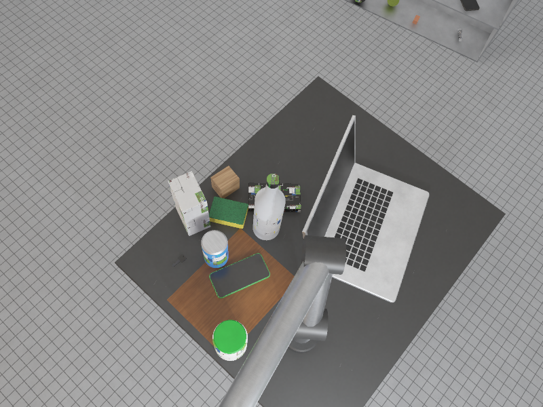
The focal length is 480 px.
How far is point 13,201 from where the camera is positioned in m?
2.009

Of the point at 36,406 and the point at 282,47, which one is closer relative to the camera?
the point at 36,406

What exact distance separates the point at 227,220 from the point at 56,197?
1.062 meters

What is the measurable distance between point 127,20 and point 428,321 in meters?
2.022

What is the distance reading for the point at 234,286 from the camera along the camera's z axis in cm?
127.2

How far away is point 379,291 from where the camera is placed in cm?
128.8

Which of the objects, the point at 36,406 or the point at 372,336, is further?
the point at 36,406

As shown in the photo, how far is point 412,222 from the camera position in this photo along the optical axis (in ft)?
4.513

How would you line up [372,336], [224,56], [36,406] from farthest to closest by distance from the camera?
[224,56] → [36,406] → [372,336]

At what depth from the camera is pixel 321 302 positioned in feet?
3.317

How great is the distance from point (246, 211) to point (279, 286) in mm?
226

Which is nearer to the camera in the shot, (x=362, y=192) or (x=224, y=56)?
(x=362, y=192)

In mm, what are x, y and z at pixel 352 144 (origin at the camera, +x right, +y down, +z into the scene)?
(223, -164, 1325)

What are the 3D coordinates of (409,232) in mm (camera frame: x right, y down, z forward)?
(391, 82, 1363)

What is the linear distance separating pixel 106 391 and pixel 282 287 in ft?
2.928

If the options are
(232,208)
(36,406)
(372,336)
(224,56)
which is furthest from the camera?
(224,56)

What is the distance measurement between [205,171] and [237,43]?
0.743 m

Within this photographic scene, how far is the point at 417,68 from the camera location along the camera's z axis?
2434mm

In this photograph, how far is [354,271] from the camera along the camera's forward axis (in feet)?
4.283

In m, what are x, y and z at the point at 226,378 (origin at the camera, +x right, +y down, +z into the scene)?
(-0.167, 0.647, 1.781)

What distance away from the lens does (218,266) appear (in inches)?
50.46

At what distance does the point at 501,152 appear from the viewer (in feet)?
7.419

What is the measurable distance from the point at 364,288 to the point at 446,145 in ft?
4.047
